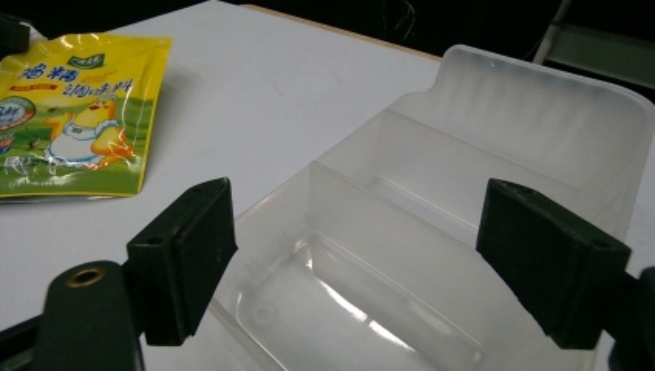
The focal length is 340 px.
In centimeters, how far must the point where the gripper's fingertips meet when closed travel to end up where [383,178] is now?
15.9

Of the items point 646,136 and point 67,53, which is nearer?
point 646,136

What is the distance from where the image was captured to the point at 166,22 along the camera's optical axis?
525mm

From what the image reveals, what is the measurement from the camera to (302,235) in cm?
21.9

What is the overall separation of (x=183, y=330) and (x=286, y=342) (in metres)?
0.121

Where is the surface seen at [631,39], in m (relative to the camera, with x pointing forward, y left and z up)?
(1.228, -1.117, 0.535)

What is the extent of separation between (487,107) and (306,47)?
0.289m

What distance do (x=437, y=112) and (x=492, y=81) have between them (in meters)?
0.045

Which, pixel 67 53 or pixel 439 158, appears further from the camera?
pixel 67 53

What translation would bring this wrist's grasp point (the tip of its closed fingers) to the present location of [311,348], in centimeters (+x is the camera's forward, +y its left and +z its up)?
(6.3, 1.7, -7.9)

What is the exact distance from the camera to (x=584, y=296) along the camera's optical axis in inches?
2.58

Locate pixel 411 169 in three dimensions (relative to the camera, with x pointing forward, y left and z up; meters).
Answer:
(0.245, -0.062, 0.012)

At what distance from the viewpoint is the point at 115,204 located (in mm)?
249

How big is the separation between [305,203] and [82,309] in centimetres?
15.6

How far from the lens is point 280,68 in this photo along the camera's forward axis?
1.344 feet

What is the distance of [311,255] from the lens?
215 millimetres

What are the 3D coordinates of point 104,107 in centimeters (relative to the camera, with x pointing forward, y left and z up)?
(30.6, 20.4, 7.1)

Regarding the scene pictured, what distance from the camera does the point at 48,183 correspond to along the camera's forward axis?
248mm

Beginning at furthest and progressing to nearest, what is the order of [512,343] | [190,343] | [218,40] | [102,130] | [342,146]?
[218,40] → [102,130] → [342,146] → [190,343] → [512,343]

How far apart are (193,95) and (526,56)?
5.443ft

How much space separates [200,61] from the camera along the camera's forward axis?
425 mm

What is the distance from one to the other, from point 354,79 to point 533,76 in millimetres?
208

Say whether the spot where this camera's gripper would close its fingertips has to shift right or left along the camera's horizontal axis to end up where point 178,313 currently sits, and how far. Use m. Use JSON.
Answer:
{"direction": "left", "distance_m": 0.039}

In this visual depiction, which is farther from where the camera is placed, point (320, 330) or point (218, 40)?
point (218, 40)

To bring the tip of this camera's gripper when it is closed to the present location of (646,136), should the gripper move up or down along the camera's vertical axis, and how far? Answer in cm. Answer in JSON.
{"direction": "up", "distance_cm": 3.0}

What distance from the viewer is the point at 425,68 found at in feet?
1.347

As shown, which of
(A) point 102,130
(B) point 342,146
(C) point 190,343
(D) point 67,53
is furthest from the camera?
(D) point 67,53
